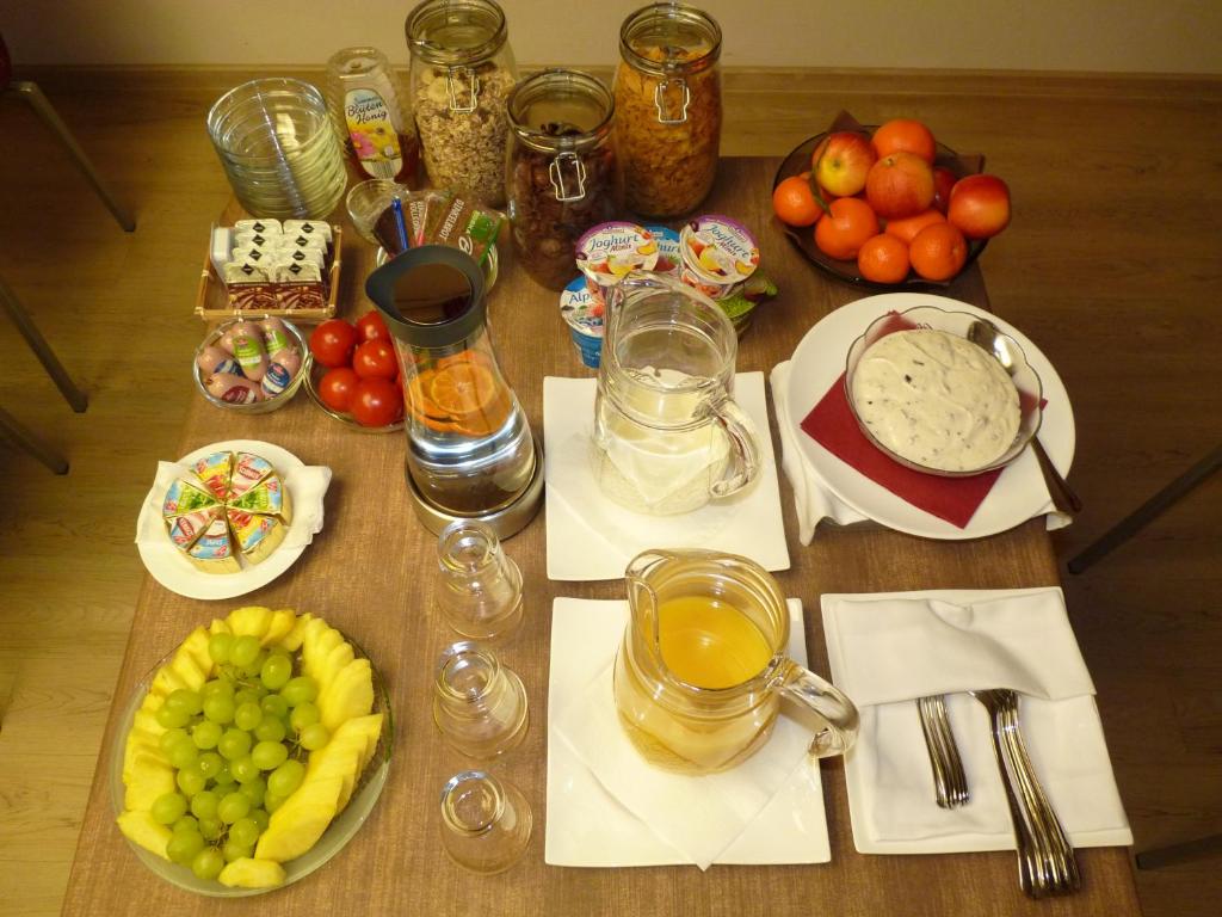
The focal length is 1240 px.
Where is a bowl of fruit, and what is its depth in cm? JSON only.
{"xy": [252, 754], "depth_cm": 100.2}
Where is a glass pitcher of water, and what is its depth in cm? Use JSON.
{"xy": [670, 400], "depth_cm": 105.6}
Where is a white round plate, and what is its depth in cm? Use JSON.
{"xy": [880, 500], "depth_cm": 115.2}
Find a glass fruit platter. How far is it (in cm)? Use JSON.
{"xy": [292, 866], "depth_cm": 99.0}
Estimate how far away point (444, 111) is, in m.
1.265
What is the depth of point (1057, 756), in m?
1.035
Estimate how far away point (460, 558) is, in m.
1.062
